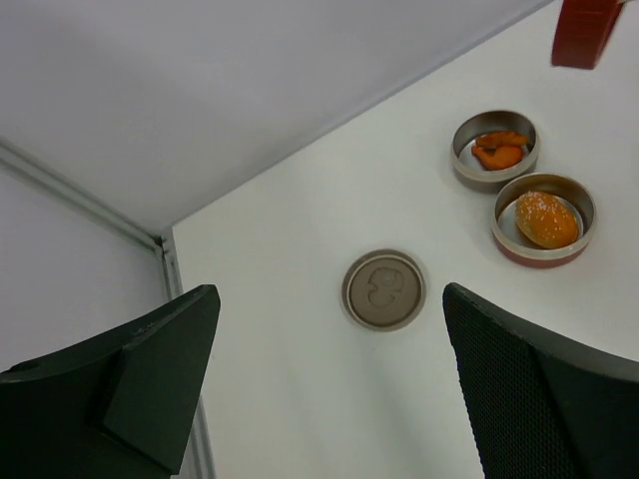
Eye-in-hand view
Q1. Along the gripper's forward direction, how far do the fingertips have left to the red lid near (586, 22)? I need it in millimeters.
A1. 101 millimeters

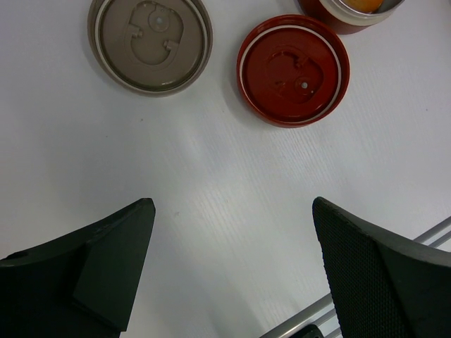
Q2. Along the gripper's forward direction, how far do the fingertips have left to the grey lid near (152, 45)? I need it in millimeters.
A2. 188 millimeters

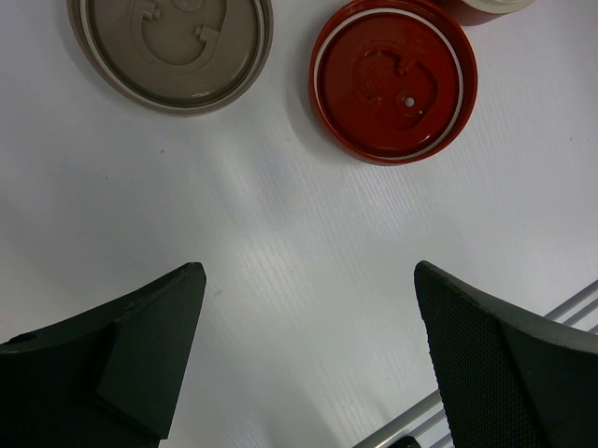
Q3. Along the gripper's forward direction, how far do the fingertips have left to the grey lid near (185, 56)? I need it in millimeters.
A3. 149 millimeters

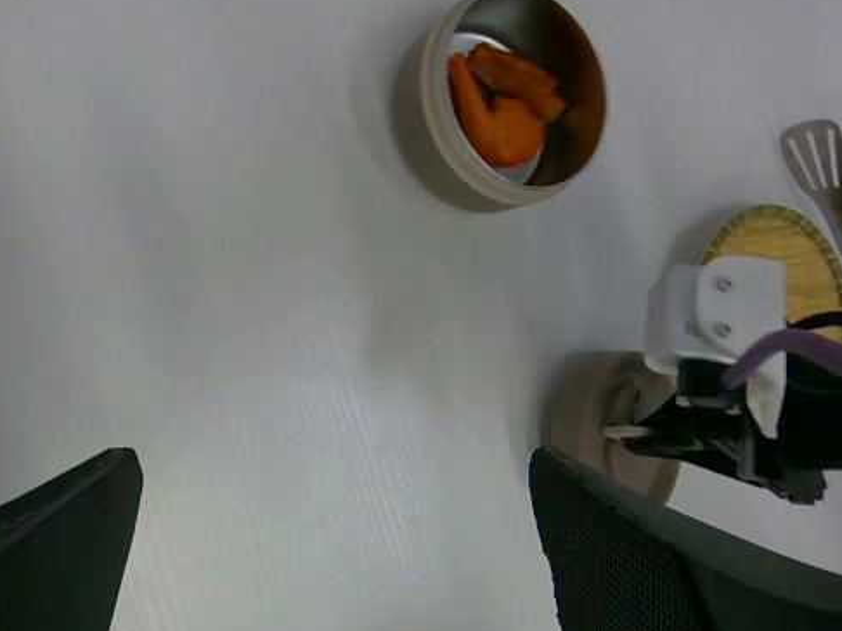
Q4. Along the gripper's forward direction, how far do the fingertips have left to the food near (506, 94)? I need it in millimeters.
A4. 298 millimeters

